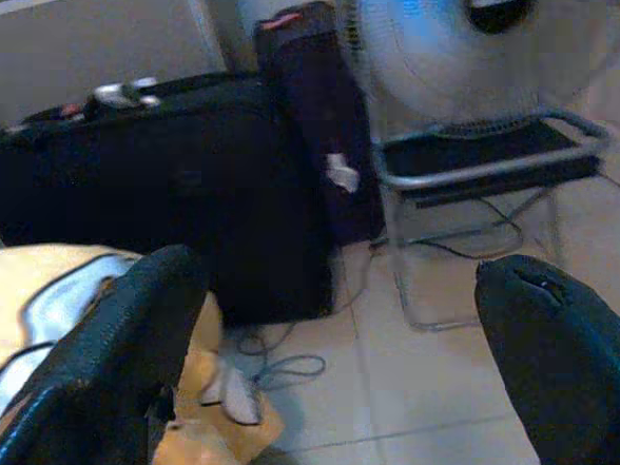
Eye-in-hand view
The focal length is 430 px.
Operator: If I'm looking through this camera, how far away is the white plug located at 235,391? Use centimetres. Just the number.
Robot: 64.1
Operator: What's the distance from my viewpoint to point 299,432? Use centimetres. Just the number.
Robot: 89.5
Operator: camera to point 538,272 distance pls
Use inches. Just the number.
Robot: 3.2
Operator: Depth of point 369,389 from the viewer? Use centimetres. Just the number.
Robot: 93.3
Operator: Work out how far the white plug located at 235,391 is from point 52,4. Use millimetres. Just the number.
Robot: 873
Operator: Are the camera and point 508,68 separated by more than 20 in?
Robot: yes
